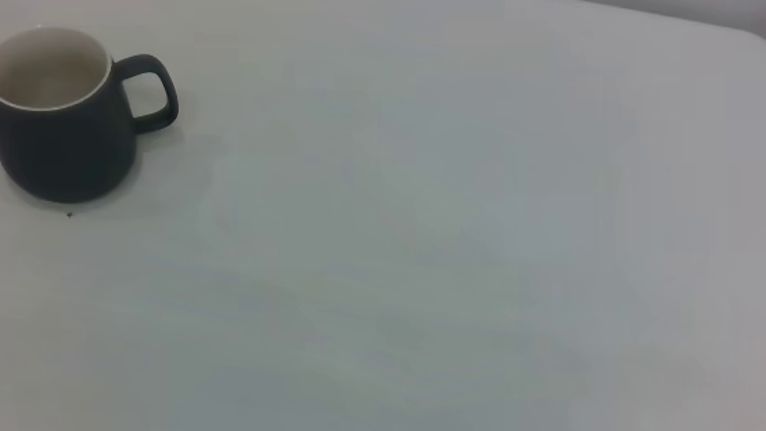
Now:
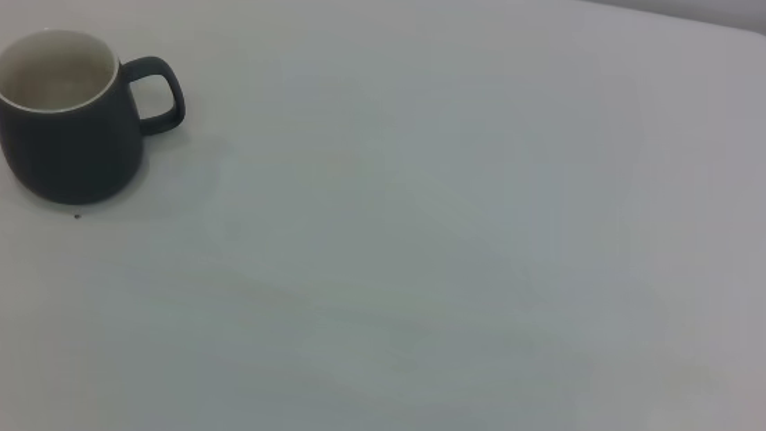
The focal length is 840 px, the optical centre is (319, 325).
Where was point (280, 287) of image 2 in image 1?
[274, 285]
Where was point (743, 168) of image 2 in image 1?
[736, 166]
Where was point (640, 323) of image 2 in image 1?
[634, 321]
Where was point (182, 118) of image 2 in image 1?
[175, 116]
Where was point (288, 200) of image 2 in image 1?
[282, 198]
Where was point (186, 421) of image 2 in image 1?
[179, 420]
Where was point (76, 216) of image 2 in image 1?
[69, 215]
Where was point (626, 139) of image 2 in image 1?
[620, 137]
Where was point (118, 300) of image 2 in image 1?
[111, 298]
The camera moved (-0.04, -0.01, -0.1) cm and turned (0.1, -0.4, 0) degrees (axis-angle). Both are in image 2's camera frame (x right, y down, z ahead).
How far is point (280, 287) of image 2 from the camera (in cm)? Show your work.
In image 1: (274, 285)
Lens distortion: small
Without the rotation = (274, 285) rotated by (-0.1, 0.4, 0) degrees = (280, 286)
Disparity in y = 286 - 287 = -1 px, too small to triangulate
Estimated depth ≈ 56.3 cm
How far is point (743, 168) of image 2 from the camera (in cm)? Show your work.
In image 1: (736, 166)
Lens distortion: small
Without the rotation = (736, 166) rotated by (-0.1, 0.4, 0) degrees = (743, 167)
Disparity in y = 167 - 168 = -1 px, too small to triangulate
Estimated depth ≈ 63.4 cm
